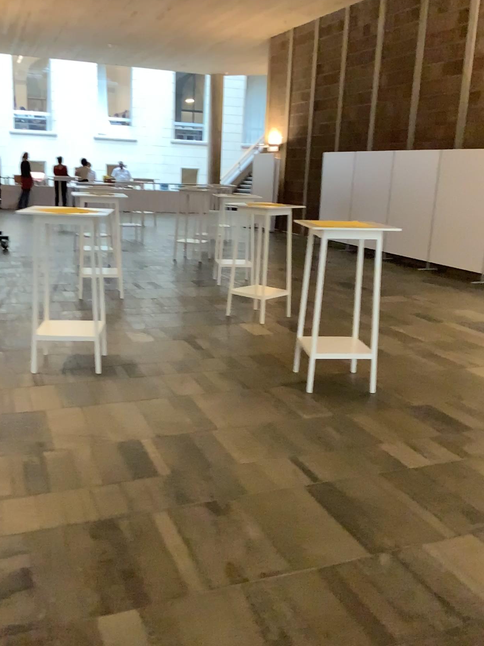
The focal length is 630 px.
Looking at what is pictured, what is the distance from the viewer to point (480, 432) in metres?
3.90

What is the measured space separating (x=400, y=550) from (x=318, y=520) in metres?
0.38

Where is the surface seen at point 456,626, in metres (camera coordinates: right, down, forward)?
(0.75, 1.06, 2.21)

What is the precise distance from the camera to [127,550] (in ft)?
8.35

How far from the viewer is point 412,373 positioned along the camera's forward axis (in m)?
4.93

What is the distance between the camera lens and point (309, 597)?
2315 mm

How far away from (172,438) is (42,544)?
1144mm

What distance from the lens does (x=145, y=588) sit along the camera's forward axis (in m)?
2.33

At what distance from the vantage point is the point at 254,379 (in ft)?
15.2

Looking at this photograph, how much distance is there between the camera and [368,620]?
221 centimetres

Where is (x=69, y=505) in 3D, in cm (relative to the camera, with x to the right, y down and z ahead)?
(-79, 84, 284)

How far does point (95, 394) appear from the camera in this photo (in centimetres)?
421

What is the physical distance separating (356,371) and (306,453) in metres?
1.54

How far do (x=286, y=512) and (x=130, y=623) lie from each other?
3.13 ft

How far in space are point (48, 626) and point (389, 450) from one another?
213cm

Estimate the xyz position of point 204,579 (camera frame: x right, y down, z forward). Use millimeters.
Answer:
(-144, 978, 2389)

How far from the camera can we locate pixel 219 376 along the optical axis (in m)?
4.65
